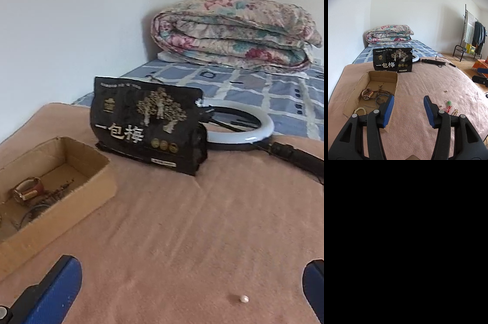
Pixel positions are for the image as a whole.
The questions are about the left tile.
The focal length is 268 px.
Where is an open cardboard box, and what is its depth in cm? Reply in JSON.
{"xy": [96, 189], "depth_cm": 37.7}
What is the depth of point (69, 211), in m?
0.345
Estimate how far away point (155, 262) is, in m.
0.328
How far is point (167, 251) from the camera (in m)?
0.341
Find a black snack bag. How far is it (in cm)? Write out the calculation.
Location: (148, 132)
Edge pixels: (144, 162), (155, 83)
Size in the image = √((155 − 144)² + (162 − 83)²) = 80 px
True size ≈ 14.4 cm
Depth = focal length × true size / size in the image = 268 × 14.4 / 80 = 48.2 cm
